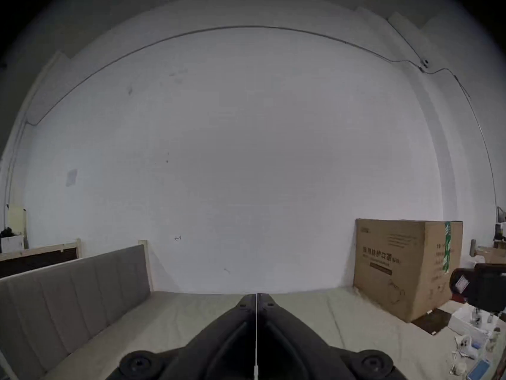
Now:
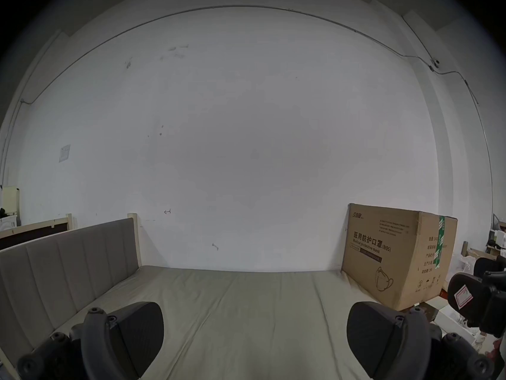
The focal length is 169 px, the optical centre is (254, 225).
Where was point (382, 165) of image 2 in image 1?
[385, 177]
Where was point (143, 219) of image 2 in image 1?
[154, 245]
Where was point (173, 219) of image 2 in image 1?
[184, 246]
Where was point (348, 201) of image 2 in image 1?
[354, 217]
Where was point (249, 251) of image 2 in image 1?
[261, 273]
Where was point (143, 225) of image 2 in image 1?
[154, 251]
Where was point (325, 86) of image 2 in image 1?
[324, 104]
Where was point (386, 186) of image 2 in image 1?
[391, 198]
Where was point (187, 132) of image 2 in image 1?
[193, 159]
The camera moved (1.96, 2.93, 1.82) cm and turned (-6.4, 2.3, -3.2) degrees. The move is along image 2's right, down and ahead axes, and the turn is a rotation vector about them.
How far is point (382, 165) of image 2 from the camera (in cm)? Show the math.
In image 1: (385, 177)
Lens distortion: too large to triangulate
Estimated depth ≈ 104.9 cm
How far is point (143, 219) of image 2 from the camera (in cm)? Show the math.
In image 1: (154, 245)
Lens distortion: too large to triangulate
Estimated depth ≈ 102.8 cm
